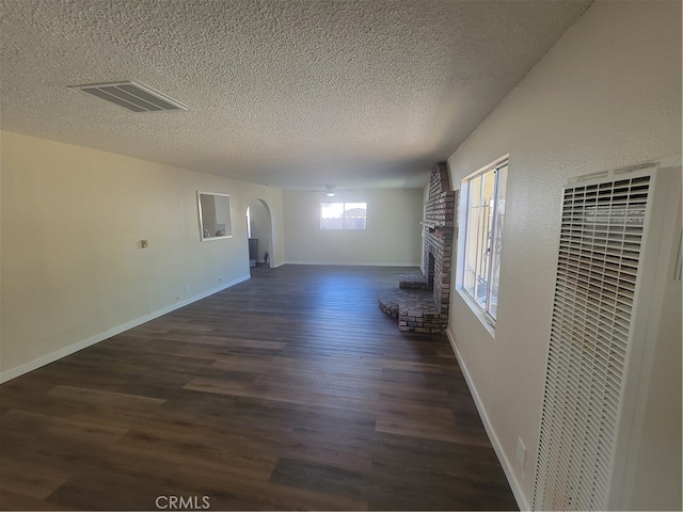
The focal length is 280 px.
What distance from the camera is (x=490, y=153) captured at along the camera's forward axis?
210 centimetres

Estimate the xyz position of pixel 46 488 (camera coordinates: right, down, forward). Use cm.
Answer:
(-169, 133, 160)

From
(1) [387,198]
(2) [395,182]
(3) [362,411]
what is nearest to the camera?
(3) [362,411]

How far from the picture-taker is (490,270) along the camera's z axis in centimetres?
241

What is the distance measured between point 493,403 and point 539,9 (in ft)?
7.05

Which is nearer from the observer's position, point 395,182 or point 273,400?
point 273,400

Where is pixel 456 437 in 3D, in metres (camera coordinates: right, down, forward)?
(0.80, 1.26, 1.94)

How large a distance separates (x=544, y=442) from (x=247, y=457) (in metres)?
1.67

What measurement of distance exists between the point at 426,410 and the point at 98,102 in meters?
3.26

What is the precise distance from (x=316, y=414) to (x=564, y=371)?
174cm

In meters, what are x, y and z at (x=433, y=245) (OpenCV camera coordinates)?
(1.53, -0.17, 4.63)

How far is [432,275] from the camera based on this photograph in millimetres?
5145

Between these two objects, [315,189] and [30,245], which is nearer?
[30,245]

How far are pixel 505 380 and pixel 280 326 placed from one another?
9.50 ft

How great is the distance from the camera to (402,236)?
824 cm

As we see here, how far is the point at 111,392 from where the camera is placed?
2.47 meters

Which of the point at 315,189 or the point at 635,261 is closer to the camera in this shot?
the point at 635,261

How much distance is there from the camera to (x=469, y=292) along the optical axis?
309cm

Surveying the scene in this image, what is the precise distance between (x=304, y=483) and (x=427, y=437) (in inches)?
34.3

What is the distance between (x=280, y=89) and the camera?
168 centimetres

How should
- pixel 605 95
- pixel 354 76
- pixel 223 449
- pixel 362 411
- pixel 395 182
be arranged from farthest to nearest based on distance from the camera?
1. pixel 395 182
2. pixel 362 411
3. pixel 223 449
4. pixel 354 76
5. pixel 605 95

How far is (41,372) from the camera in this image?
278 cm

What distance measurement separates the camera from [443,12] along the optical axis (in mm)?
1053
